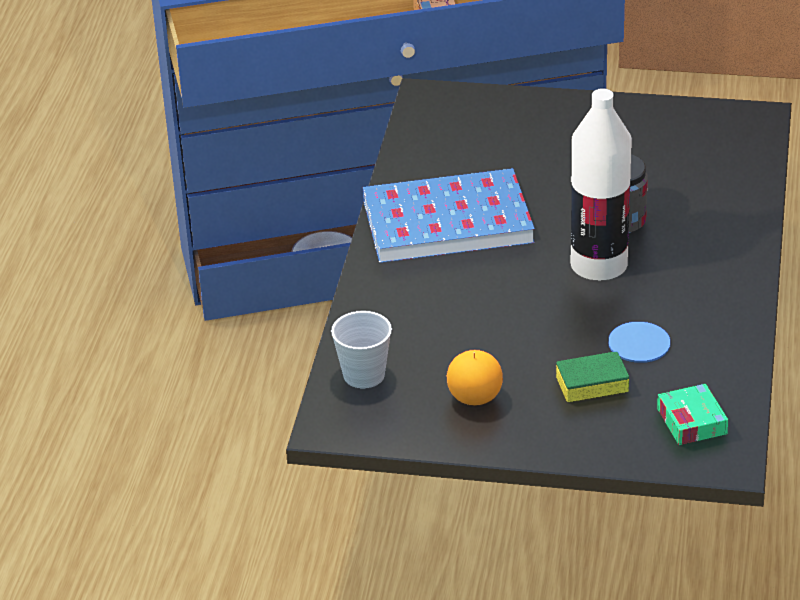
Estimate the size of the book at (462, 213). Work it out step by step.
Real size ≈ 24.9 cm
Edge pixels: (370, 225), (525, 205)
Size in the image = sqrt((525 - 370)^2 + (225 - 205)^2) = 156 px
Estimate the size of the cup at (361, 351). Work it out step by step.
Real size ≈ 11.1 cm
Edge pixels: (361, 311), (361, 387)
Size in the image = 387 - 311 = 76 px
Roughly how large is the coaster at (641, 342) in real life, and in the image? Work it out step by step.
Real size ≈ 8.9 cm
Edge pixels: (609, 342), (669, 342)
Size in the image = 669 - 609 = 60 px
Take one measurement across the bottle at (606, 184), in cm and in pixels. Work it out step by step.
Real size ≈ 8.5 cm
Edge pixels: (572, 184), (629, 185)
Size in the image = sqrt((629 - 572)^2 + (185 - 184)^2) = 57 px
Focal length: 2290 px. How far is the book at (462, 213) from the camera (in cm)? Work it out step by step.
Depth = focal length * real size / size in the image = 2290 * 24.9 / 156 = 365.5 cm
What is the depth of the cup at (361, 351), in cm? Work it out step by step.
Depth = focal length * real size / size in the image = 2290 * 11.1 / 76 = 334.5 cm
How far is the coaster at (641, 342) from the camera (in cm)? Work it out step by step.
Depth = focal length * real size / size in the image = 2290 * 8.9 / 60 = 339.7 cm
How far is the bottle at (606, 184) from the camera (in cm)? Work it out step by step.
Depth = focal length * real size / size in the image = 2290 * 8.5 / 57 = 341.5 cm
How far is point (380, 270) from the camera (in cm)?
356.4
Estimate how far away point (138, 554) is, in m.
4.325
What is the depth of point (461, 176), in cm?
370.7
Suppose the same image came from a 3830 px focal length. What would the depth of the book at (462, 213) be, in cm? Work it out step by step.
Depth = focal length * real size / size in the image = 3830 * 24.9 / 156 = 611.3 cm
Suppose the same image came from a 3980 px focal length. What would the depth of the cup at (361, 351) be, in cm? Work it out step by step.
Depth = focal length * real size / size in the image = 3980 * 11.1 / 76 = 581.3 cm
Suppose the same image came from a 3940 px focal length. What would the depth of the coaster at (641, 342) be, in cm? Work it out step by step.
Depth = focal length * real size / size in the image = 3940 * 8.9 / 60 = 584.4 cm
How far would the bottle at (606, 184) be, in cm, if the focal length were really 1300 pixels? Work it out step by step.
Depth = focal length * real size / size in the image = 1300 * 8.5 / 57 = 193.9 cm
